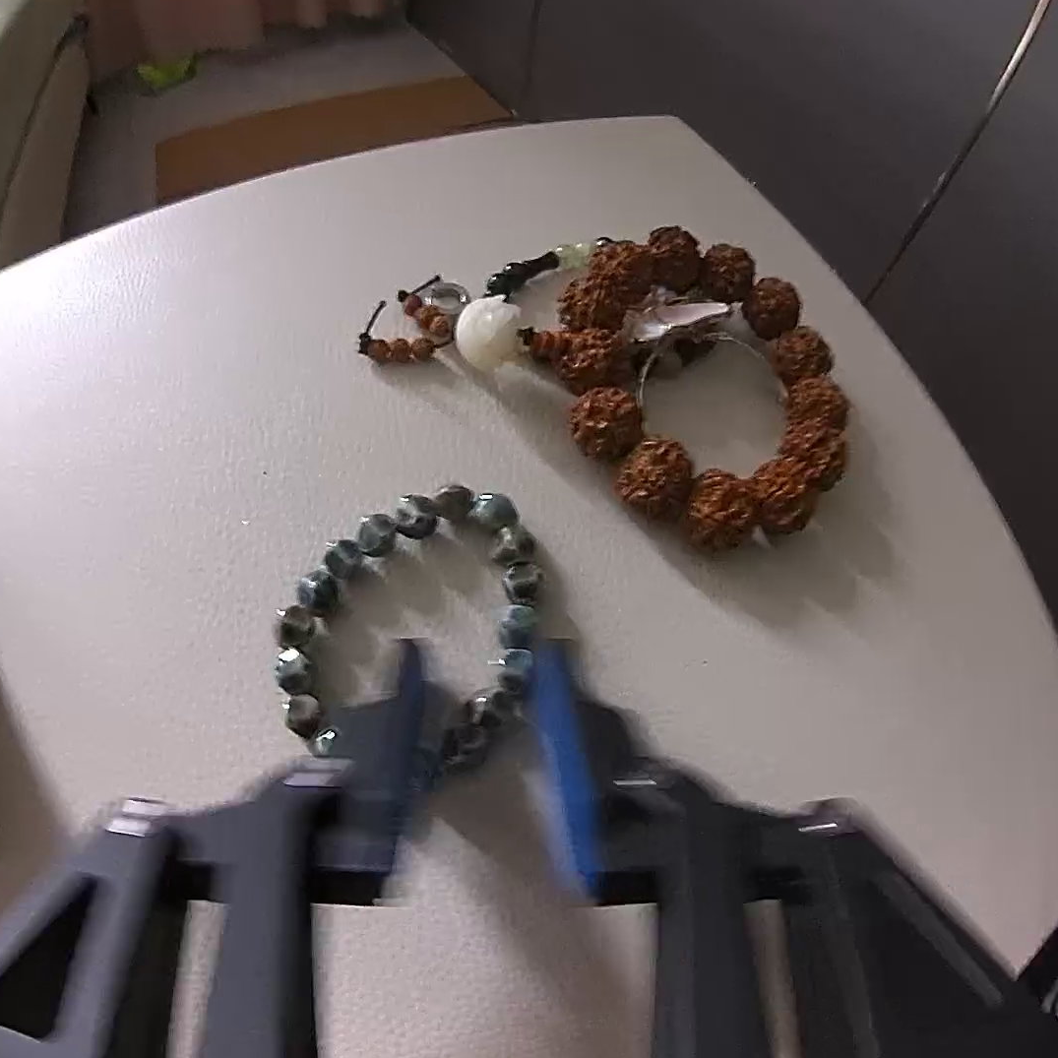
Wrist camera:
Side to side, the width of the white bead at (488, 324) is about 0.015 metres.
